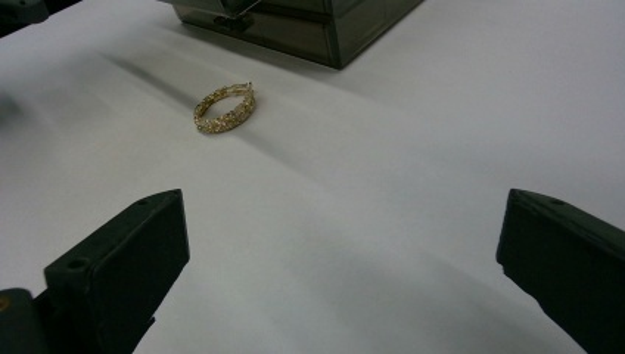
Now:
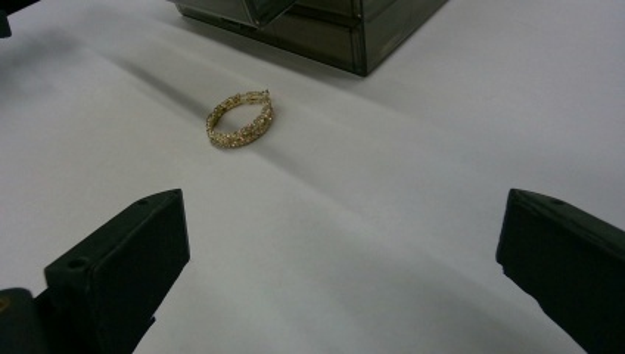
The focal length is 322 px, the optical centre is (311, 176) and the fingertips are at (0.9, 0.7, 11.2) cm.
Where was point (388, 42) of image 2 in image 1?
[361, 37]
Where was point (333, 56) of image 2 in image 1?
[312, 52]
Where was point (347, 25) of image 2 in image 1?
[320, 22]
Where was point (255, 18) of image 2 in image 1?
[229, 10]
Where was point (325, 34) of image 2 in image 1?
[303, 31]
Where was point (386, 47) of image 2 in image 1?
[361, 43]
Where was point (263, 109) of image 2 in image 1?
[244, 98]
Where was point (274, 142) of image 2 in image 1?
[256, 128]
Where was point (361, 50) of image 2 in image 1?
[335, 45]
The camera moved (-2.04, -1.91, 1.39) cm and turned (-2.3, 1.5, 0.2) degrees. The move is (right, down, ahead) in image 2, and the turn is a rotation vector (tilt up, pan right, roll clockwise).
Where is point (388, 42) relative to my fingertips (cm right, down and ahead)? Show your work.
In image 1: (361, 37)
Lens distortion: small
Without the rotation = (361, 37) rotated by (2.3, -1.5, -0.2) degrees = (353, 22)
Parallax in x = 353 − 388 = -35 px
Pixels from centre = 353 − 311 = 42 px
Depth = (focal length × move right − pixels from centre × move ahead) / parallax = (322 × (-2.04) − 42 × 1.39) / (-35) = (-656.88 − 58.38) / (-35) = -715.26 / (-35) = 20.4 cm
Right of the camera = (x − centre x) × depth / focal length = (388 − 311) × 20.4 / 322 = 4.9 cm
Down from the camera = (y − centre y) × depth / focal length = (42 − 176) × 20.4 / 322 = -8.5 cm
Offset = (right, down, depth) − fingertips = (4.9, -8.5, 20.4) − (0.9, 0.7, 11.2) = (4.0, -9.2, 9.2) cm
Is that point where the fingertips would close? no
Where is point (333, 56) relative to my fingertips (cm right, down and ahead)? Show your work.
In image 1: (312, 52)
Lens distortion: small
Without the rotation = (312, 52) rotated by (2.3, -1.5, -0.2) degrees = (303, 37)
Parallax in x = 303 − 333 = -30 px
Pixels from centre = 303 − 311 = -8 px
Depth = (focal length × move right − pixels from centre × move ahead) / parallax = (322 × (-2.04) − (-8) × 1.39) / (-30) = (-656.88 − (-11.12)) / (-30) = -645.76 / (-30) = 21.5 cm
Right of the camera = (x − centre x) × depth / focal length = (333 − 311) × 21.5 / 322 = 1.5 cm
Down from the camera = (y − centre y) × depth / focal length = (56 − 176) × 21.5 / 322 = -8.0 cm
Offset = (right, down, depth) − fingertips = (1.5, -8.0, 21.5) − (0.9, 0.7, 11.2) = (0.6, -8.7, 10.3) cm
Is that point where the fingertips would close? no
